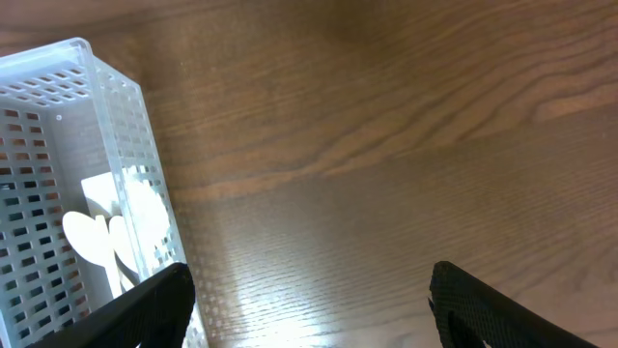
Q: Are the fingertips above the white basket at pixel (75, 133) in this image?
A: No.
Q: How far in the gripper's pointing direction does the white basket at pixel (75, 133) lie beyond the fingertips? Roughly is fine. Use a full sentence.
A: The forward distance from the fingertips along the gripper's pointing direction to the white basket at pixel (75, 133) is 24 cm.
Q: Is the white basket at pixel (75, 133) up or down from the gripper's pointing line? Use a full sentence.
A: In the gripper's own frame, pointing straight at the white basket at pixel (75, 133) requires the gripper to move down.
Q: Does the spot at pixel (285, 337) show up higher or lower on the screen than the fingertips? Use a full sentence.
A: The spot at pixel (285, 337) is lower in the camera image.
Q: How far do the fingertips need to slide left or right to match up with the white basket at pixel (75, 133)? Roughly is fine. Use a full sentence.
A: The left/right displacement of the white basket at pixel (75, 133) relative to the tool tip is 24 cm left.
